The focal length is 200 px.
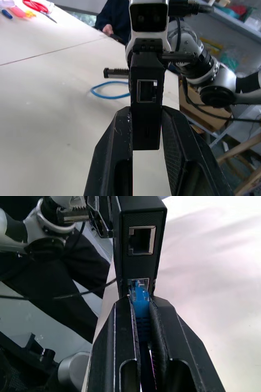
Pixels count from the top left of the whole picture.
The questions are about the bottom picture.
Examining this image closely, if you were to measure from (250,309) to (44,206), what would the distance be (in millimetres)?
297

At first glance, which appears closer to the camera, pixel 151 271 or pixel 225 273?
pixel 151 271

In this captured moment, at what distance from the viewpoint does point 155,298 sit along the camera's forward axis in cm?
8.9

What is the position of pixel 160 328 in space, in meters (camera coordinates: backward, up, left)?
(-0.069, -0.012, -0.010)

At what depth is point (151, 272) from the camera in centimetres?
9.7

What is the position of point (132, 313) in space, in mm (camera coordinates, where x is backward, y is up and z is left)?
(-76, -7, -1)

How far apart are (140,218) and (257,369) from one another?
157 millimetres

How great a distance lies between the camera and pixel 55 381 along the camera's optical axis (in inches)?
15.33

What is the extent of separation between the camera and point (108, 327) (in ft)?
0.233

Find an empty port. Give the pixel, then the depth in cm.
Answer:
(141, 240), 8.6 cm

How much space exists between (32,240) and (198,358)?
0.326 meters

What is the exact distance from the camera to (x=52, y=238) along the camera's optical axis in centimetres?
32.0

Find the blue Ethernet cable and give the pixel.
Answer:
[139,296]

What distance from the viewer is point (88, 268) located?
827mm

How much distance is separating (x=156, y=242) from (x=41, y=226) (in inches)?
11.05

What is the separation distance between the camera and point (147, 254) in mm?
91

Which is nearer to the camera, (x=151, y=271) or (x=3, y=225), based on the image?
(x=151, y=271)

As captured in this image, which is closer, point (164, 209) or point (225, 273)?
point (164, 209)

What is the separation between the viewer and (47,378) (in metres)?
0.400
